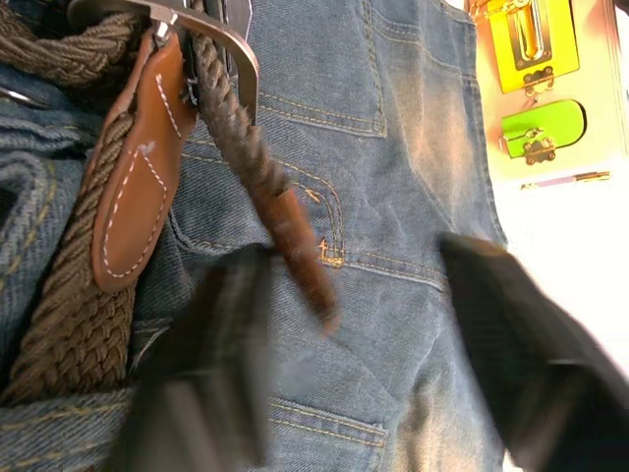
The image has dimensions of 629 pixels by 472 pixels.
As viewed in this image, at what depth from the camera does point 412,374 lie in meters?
0.219

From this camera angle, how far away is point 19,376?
0.065 meters

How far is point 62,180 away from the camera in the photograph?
68 mm

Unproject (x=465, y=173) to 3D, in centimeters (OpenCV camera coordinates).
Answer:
(13.0, -4.7, 32.7)

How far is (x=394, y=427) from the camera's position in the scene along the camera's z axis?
0.203m

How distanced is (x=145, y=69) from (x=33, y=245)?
3.8 cm

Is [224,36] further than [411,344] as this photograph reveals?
No

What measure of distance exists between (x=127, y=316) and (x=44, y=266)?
0.025 m

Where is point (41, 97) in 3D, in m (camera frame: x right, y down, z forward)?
(-0.056, -0.027, 0.079)

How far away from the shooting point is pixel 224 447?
64mm

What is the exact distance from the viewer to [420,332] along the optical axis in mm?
219

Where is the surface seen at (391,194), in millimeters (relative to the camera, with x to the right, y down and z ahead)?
(46, -20, 225)

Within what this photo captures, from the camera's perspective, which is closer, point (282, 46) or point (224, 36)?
point (224, 36)

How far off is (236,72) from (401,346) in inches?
6.52

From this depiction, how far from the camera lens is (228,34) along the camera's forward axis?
8.7 cm

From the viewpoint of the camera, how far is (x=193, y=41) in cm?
8.5

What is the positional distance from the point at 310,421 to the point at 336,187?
10.6 centimetres

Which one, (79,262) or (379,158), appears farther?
(379,158)

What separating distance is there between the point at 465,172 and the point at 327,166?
0.611 feet

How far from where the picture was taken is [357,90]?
0.694 feet
